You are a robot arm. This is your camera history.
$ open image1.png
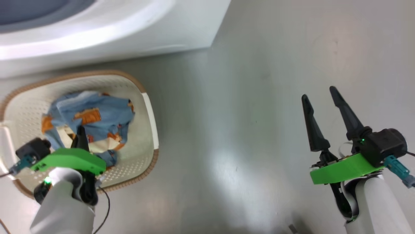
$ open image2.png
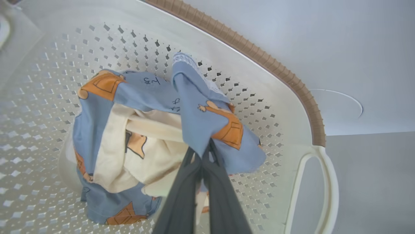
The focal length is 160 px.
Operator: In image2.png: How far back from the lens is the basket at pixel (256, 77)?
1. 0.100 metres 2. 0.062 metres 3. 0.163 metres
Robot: 3. 0.163 metres
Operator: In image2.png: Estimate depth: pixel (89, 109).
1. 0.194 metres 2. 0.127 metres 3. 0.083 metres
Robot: 2. 0.127 metres
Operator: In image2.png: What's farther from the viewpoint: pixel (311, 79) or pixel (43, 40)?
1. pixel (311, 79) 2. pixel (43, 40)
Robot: 1. pixel (311, 79)
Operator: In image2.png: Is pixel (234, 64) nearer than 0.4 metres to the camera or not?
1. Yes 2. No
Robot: 1. Yes
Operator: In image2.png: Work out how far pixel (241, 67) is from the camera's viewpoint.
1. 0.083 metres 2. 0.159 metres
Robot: 2. 0.159 metres
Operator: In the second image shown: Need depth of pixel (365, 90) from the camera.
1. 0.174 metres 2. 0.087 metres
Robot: 1. 0.174 metres
